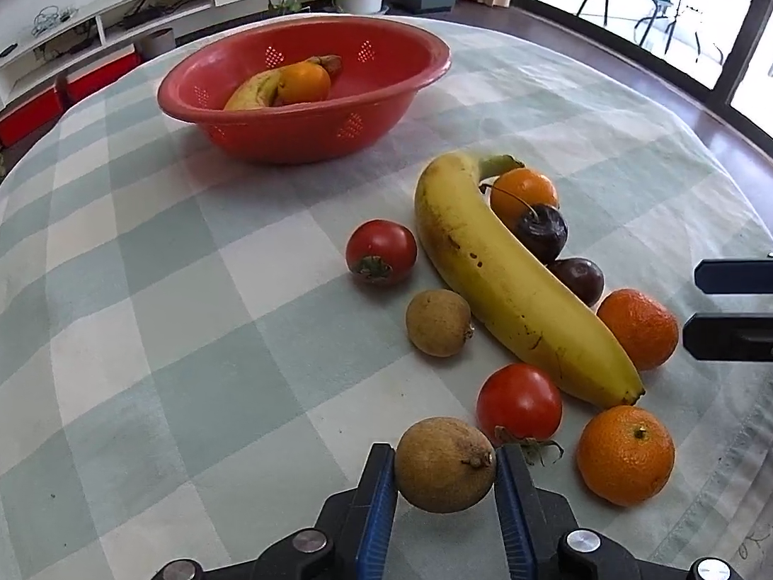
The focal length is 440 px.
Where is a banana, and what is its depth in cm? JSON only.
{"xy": [511, 290], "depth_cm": 17.2}
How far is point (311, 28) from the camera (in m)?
0.279
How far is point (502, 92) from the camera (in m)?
0.332
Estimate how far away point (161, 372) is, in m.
0.163
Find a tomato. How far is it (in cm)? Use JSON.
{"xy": [381, 252], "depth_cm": 18.3}
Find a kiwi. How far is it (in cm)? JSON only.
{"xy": [444, 460], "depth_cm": 10.7}
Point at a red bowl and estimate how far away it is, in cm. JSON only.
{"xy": [393, 60], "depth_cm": 28.5}
